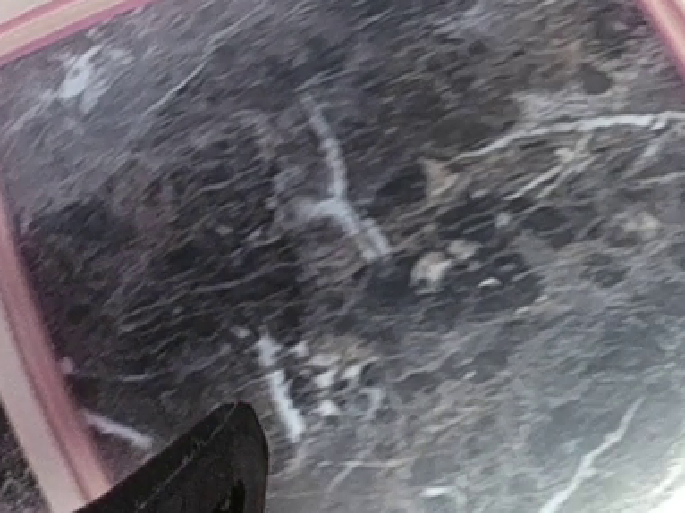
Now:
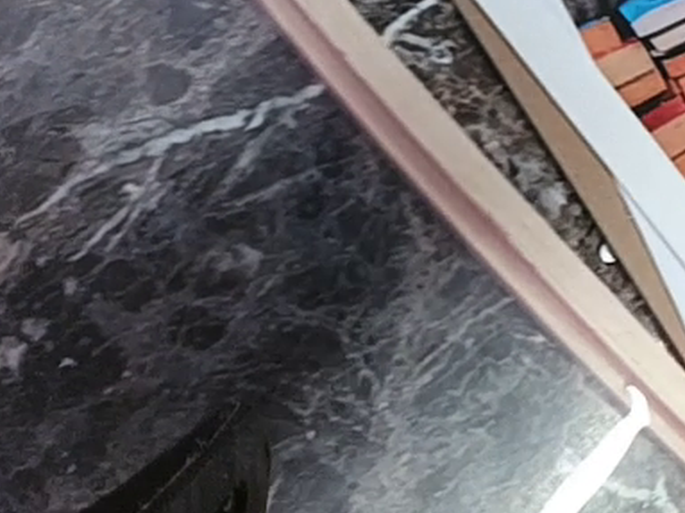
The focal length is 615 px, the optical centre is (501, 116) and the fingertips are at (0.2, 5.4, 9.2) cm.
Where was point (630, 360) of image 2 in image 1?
out of view
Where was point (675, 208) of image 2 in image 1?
out of view
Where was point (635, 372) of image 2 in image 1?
out of view
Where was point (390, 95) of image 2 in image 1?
out of view
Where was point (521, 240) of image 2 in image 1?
out of view
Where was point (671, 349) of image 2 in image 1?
out of view
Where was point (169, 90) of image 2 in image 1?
[595, 84]
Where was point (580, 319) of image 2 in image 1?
out of view
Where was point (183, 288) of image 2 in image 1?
[597, 238]
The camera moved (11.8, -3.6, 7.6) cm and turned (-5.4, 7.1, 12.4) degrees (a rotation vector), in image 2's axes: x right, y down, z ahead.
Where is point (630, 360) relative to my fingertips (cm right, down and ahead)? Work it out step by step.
In image 1: out of view, so can't triangulate
Depth ≈ 19.4 cm
Right of the camera ≈ 4.4 cm
Down from the camera ≈ 8.2 cm
Offset = (right, down, depth) - fingertips = (4.4, 8.2, 19.4) - (0.2, 5.4, 9.2) = (4.2, 2.8, 10.2) cm
Would closing now pinch that exact spot? no
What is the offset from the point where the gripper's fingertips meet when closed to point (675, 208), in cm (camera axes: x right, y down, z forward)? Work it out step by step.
In image 1: out of view, so can't triangulate
Depth ≈ 23.4 cm
Right of the camera ≈ 6.8 cm
Down from the camera ≈ 3.6 cm
Offset = (right, down, depth) - fingertips = (6.8, 3.6, 23.4) - (0.2, 5.4, 9.2) = (6.6, -1.8, 14.2) cm
Would closing now pinch that exact spot? no
